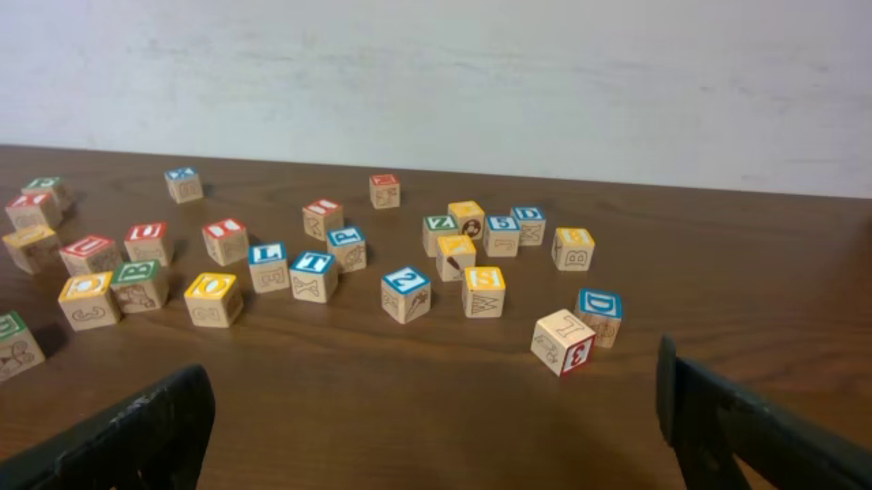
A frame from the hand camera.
1. Which direction, left or right, in the camera's frame, would you tell someone to slide the gripper so it sits level with the yellow-faced cube at <574, 240> side to side?
Right
2. Should the gripper head right in the camera's view if it wants to get sideways closer to the yellow-faced cube at <574, 240>?
Yes
